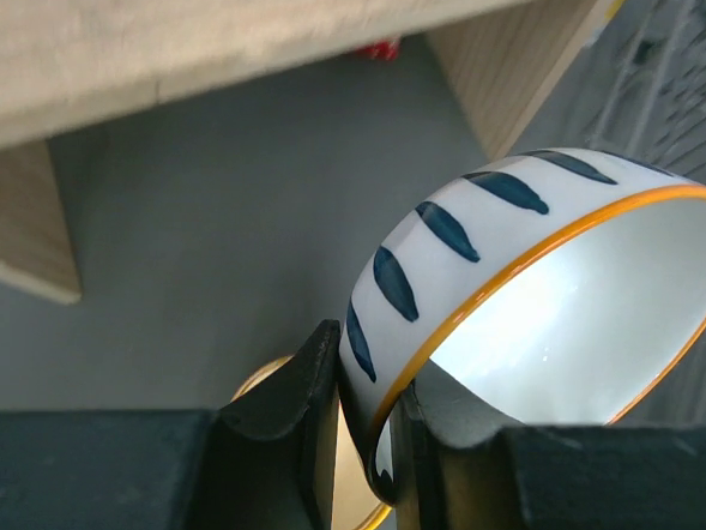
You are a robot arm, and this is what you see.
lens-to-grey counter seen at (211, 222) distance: 40.3 cm
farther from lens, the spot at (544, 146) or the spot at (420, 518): the spot at (544, 146)
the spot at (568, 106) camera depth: 45.0 cm
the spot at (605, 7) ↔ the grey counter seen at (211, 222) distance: 32.0 cm
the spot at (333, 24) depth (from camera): 20.6 cm
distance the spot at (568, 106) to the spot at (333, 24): 33.2 cm
